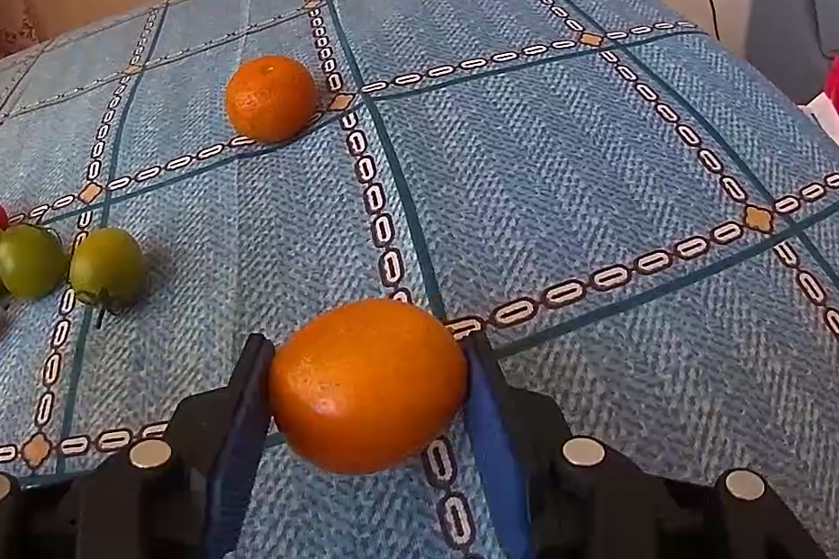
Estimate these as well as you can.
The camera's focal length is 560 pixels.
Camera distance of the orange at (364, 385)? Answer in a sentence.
The picture puts the orange at (364, 385) at a depth of 9.8 cm.
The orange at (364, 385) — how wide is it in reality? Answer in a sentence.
To grasp the orange at (364, 385), the gripper must open about 3.8 cm.
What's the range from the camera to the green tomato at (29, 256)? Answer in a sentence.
The camera's distance to the green tomato at (29, 256) comes out to 18.6 cm.
